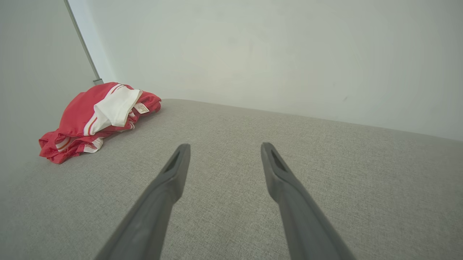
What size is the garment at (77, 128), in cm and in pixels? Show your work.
Physical size: about 22.9 cm
Endpoints: (41, 150), (140, 90)
Apparent size = sqrt((140 - 41)^2 + (150 - 90)^2) = 116 px
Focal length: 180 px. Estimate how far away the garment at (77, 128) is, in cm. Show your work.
Distance from the camera = focal length * physical size / apparent size = 180 * 22.9 / 116 = 35.5 cm
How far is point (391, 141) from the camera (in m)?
0.266
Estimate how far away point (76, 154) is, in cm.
33.0
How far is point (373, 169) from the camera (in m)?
0.215
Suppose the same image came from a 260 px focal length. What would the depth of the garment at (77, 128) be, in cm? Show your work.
Distance from the camera = focal length * physical size / apparent size = 260 * 22.9 / 116 = 51.3 cm
